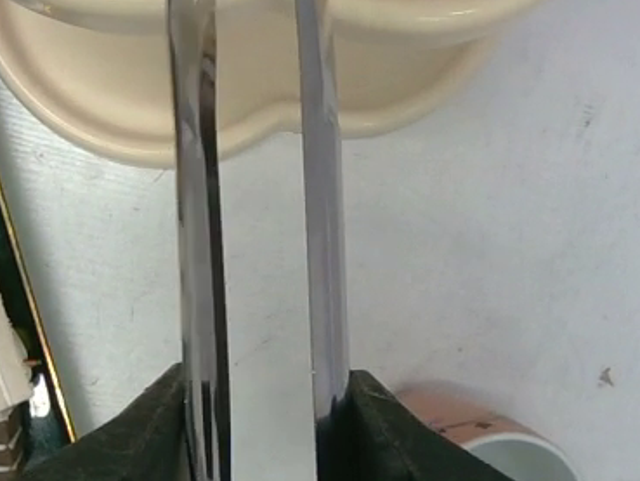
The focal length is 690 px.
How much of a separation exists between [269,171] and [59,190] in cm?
10.0

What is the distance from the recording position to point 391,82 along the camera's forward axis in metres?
0.34

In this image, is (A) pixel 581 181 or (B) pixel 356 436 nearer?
(B) pixel 356 436

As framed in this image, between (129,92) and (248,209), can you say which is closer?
(129,92)

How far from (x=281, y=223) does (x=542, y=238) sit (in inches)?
5.53

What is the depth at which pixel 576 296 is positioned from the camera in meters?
0.38

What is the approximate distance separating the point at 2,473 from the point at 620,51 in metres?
0.37

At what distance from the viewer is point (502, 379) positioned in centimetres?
37.2

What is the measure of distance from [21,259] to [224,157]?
0.10 m

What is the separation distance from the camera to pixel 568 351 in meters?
0.38

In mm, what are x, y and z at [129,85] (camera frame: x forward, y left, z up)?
(314, 88, 70)

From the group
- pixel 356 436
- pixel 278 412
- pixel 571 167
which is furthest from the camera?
pixel 571 167

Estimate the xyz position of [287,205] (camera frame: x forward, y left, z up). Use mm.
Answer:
(340, 17, 17)

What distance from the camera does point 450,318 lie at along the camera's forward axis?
0.36m

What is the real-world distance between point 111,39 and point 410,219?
167 mm

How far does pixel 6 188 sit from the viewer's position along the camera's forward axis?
31.1cm

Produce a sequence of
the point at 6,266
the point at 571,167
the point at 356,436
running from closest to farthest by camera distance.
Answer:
the point at 356,436
the point at 6,266
the point at 571,167

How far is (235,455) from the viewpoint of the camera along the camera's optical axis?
1.128ft

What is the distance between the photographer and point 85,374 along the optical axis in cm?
32.5

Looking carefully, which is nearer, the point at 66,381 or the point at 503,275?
the point at 66,381

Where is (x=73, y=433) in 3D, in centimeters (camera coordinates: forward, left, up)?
(30.5, 11.4, -8.9)

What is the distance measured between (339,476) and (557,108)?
300mm

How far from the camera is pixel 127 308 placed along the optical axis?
327mm
